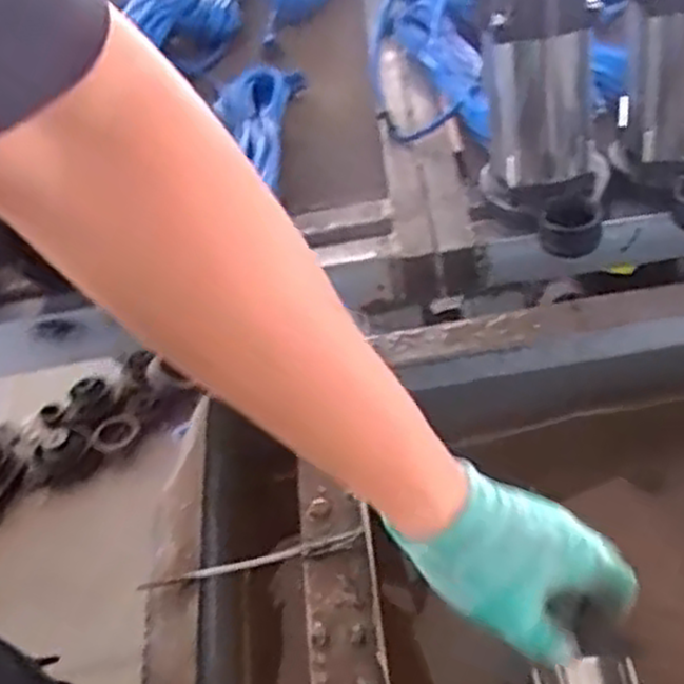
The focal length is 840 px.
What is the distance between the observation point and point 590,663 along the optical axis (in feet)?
1.945

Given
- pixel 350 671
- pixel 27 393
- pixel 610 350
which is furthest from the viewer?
pixel 27 393

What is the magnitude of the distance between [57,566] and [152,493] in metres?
0.213

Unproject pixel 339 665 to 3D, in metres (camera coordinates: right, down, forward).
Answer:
(-0.001, 0.195, 0.497)

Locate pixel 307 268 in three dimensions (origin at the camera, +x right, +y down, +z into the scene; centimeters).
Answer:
(-1.4, -3.3, 40.0)

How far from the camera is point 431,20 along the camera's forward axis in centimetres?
100.8

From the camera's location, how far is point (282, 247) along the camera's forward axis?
1.297 ft

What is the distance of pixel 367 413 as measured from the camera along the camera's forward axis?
1.327 ft

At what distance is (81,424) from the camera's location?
1763 mm

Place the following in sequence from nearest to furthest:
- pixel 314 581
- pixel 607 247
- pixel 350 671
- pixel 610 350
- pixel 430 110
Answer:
pixel 350 671
pixel 314 581
pixel 610 350
pixel 607 247
pixel 430 110

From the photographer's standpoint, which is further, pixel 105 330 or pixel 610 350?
pixel 105 330

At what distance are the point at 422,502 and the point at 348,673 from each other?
144mm

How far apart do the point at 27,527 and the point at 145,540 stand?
0.716 feet

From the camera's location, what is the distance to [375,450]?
0.409m

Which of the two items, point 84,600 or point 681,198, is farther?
point 84,600

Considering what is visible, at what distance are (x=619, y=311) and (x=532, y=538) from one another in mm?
309

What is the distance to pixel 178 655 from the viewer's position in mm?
527

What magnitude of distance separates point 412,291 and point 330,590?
1.090 feet

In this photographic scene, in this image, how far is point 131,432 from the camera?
5.771 ft

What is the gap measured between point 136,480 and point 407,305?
1082mm

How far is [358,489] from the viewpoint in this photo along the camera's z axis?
1.420ft

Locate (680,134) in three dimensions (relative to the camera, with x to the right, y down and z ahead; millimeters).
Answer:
(368, -225, 887)
